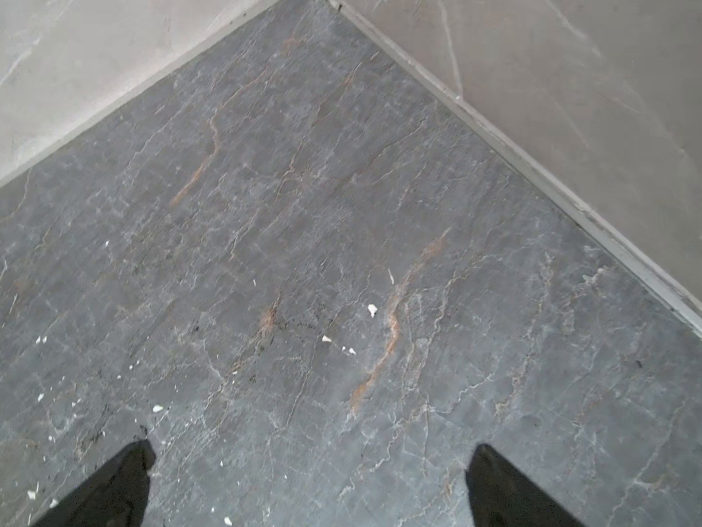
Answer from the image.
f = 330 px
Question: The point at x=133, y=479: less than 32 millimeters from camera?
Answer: nope

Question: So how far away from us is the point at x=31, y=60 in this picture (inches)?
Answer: 12.6 inches

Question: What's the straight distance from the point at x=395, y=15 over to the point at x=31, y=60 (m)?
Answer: 0.420 meters

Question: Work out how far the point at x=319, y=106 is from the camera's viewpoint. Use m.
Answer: 0.371 meters

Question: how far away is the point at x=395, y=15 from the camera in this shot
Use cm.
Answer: 41.3 centimeters

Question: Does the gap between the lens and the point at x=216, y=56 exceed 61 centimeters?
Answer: nope

